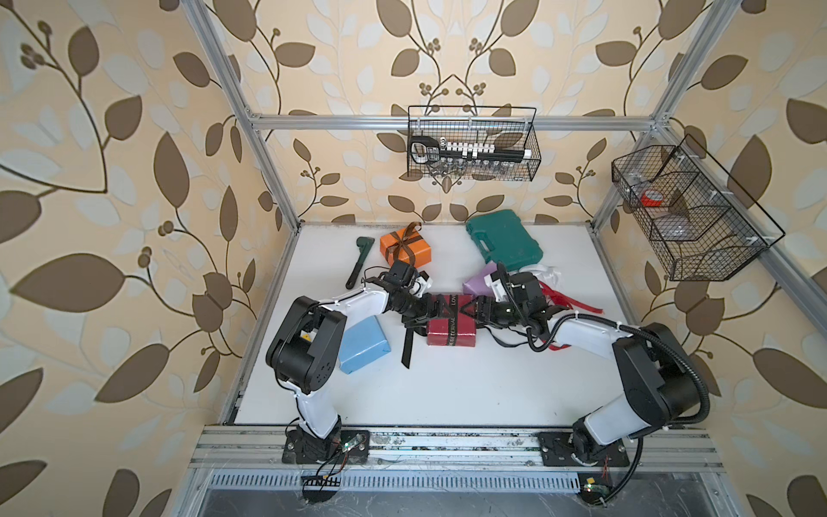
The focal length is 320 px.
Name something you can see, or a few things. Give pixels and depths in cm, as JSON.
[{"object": "green plastic tool case", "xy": [502, 238], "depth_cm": 112.3}]
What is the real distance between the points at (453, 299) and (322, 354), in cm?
50.1
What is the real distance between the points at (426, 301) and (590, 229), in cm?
79.6
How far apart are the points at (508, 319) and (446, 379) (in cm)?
24.4
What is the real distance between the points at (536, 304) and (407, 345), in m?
0.394
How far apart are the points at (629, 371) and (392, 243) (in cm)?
75.0
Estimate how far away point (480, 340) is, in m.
0.933
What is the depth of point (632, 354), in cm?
46.6
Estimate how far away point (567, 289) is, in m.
1.034
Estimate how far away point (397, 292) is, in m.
0.717
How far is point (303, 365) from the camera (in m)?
0.485
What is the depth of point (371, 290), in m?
0.662
